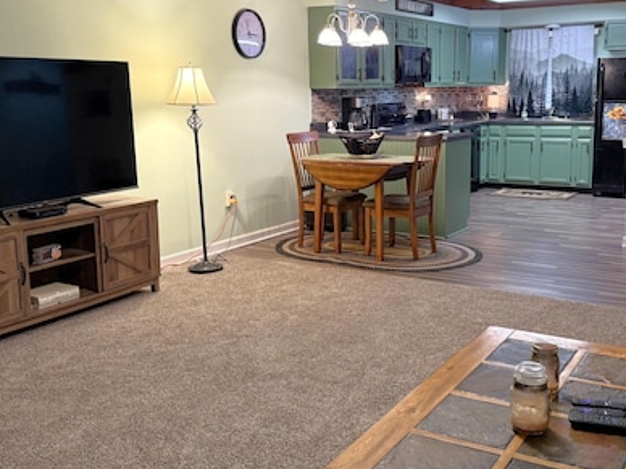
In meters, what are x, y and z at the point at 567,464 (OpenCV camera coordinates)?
(0.60, 0.55, 1.65)

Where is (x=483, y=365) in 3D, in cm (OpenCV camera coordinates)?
(55, 42, 226)

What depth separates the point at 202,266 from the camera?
5175 mm

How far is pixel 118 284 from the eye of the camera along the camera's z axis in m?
4.41

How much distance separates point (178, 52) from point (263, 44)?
104 centimetres

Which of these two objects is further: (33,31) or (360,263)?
(360,263)

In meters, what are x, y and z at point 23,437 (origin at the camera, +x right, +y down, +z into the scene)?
(-1.10, 0.77, 2.81)

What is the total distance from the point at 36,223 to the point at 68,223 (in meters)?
0.19

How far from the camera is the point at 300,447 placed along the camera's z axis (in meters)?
2.66

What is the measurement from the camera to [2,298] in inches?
149

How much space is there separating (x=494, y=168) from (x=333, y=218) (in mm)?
3671

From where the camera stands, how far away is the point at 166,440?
2.75 m

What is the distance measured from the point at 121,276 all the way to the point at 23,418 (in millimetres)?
1537

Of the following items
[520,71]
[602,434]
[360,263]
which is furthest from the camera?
[520,71]

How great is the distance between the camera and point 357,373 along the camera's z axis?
3287 millimetres

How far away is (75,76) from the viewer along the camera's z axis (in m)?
4.17

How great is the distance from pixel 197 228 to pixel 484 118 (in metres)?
5.19

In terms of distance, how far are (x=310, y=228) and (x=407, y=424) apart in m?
4.71

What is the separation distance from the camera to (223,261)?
5.43 meters

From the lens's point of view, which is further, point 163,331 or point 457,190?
point 457,190

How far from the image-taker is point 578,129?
8.29 meters

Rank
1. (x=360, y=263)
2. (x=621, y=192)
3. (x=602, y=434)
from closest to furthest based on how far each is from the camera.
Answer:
(x=602, y=434), (x=360, y=263), (x=621, y=192)

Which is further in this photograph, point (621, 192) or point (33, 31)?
point (621, 192)
